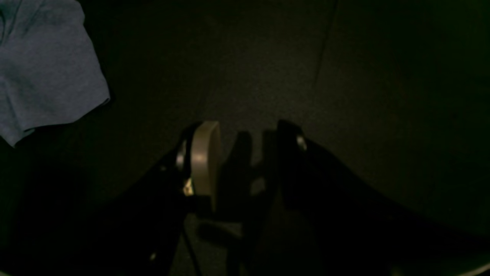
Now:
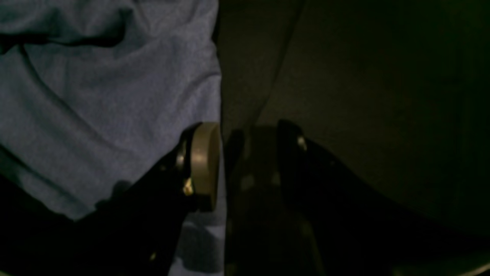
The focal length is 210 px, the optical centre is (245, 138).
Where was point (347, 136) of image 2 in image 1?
[397, 143]
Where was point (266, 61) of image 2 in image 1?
[302, 73]
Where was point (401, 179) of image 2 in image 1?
[464, 185]
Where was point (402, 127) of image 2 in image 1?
[456, 128]
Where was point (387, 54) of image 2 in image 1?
[428, 52]
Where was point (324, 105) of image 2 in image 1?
[368, 111]
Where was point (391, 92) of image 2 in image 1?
[439, 91]
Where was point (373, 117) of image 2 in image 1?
[423, 119]
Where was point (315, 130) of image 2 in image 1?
[362, 139]
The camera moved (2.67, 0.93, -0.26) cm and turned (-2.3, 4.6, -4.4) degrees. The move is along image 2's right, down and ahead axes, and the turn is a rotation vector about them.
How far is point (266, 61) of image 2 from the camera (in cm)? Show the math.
In image 1: (302, 73)
Lens distortion: small
Without the rotation = (302, 73) rotated by (2.3, -4.6, 4.4) degrees = (290, 69)
Shift in x = 290 - 266 = 24 px
Pixels from centre = 290 - 245 = 45 px
Depth = (focal length * move right - pixels from centre * move ahead) / shift = (210 * 2.67 - 45 * (-0.26)) / 24 = (560.7 - (-11.7)) / 24 = 572.4 / 24 = 23.8 cm
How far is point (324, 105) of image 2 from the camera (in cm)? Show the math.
In image 1: (368, 111)
Lens distortion: small
Without the rotation = (368, 111) rotated by (2.3, -4.6, 4.4) degrees = (349, 112)
Shift in x = 349 - 324 = 25 px
Pixels from centre = 349 - 245 = 104 px
Depth = (focal length * move right - pixels from centre * move ahead) / shift = (210 * 2.67 - 104 * (-0.26)) / 25 = (560.7 - (-27.04)) / 25 = 587.74 / 25 = 23.5 cm
